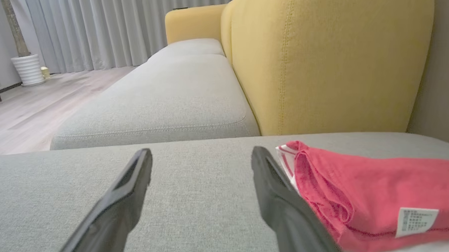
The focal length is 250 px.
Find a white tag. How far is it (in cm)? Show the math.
Pixel: (417, 219)
Edges: (397, 222), (432, 224)
Span in the image = √((432 − 397)² + (224 − 222)²) = 35 px
Actual span ≈ 2.9 cm
Depth = focal length × actual span / span in the image = 250 × 2.9 / 35 = 20.7 cm
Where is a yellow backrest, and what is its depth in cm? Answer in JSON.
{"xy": [332, 21], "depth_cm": 44.1}
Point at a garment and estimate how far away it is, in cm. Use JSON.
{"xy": [357, 189], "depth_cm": 22.2}
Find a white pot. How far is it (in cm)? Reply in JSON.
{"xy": [27, 64], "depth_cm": 307.1}
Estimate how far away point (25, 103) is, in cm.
236.7
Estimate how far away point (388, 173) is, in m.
0.237
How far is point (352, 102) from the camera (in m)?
0.500
